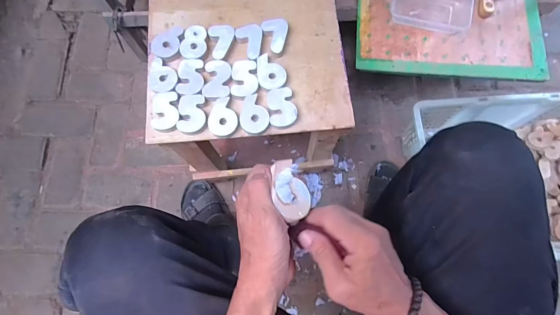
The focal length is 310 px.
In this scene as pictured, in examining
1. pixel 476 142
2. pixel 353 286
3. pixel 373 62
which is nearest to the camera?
pixel 353 286

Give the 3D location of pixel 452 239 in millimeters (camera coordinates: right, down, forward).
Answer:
(185, 88, 333)

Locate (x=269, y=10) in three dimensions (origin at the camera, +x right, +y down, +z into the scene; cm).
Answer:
(-1.8, -26.4, 55.5)

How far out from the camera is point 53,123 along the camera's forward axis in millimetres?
910

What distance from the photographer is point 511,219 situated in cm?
30.5

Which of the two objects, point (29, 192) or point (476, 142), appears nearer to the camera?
point (476, 142)

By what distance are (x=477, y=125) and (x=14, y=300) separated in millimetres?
1071

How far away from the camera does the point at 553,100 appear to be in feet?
2.32

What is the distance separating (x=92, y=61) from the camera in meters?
0.97

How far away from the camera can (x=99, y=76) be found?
96.2cm

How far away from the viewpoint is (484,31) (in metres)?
0.70

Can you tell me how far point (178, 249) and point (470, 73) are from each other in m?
0.69

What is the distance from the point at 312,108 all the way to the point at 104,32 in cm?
85.3

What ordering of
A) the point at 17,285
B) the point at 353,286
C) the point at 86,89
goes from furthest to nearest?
the point at 86,89, the point at 17,285, the point at 353,286

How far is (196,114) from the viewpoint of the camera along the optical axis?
48.4cm

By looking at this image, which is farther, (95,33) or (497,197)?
(95,33)

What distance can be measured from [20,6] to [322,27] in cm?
108.6

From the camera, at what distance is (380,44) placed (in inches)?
27.24

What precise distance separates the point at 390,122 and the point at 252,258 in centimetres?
70.8

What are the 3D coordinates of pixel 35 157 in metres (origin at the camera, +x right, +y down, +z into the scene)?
(-0.687, 0.001, 0.872)

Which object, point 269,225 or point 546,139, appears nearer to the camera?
point 269,225

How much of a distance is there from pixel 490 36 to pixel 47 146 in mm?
1170

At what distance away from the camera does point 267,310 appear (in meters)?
0.29
